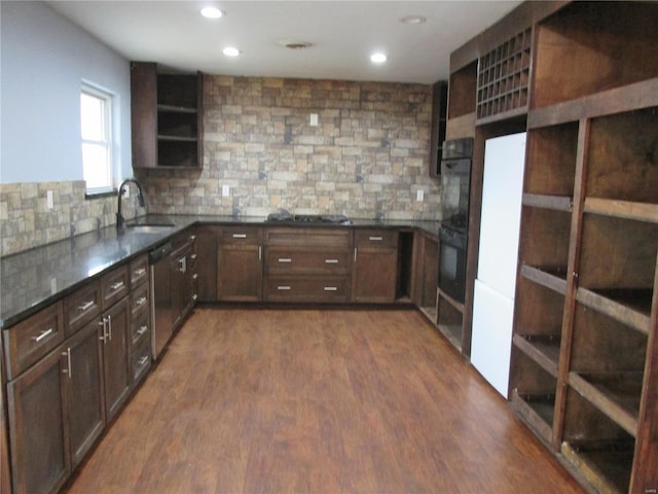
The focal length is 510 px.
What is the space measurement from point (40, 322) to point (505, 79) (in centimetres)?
284

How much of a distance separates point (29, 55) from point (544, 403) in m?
3.59

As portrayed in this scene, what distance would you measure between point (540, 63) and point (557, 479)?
2122 millimetres

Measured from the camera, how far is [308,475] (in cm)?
233

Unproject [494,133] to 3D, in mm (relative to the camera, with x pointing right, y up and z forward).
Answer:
(1161, 799, 3584)

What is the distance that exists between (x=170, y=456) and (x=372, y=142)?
4.01m

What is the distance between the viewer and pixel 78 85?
3.61 m

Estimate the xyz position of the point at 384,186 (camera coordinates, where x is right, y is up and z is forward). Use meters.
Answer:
(0.61, 0.67, 5.68)

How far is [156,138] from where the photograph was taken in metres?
4.94

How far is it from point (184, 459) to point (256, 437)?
38cm

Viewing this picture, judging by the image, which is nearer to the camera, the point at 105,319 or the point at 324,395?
the point at 105,319

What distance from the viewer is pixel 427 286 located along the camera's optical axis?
5.02 metres

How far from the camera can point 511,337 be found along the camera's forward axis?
3.03 metres

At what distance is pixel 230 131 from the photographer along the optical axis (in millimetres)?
5465

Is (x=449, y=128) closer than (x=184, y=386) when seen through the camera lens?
No

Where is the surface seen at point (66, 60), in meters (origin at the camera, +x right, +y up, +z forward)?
(-1.76, 1.25, 3.41)

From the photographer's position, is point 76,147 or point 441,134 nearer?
point 76,147

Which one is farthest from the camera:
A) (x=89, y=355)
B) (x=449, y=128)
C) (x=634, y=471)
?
(x=449, y=128)

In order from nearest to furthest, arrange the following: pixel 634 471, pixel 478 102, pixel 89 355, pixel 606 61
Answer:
pixel 634 471 → pixel 89 355 → pixel 606 61 → pixel 478 102

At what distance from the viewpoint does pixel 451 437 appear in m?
2.71

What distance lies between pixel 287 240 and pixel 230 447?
2.71 meters

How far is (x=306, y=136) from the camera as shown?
18.1 feet

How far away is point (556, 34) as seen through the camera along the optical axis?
2766 mm
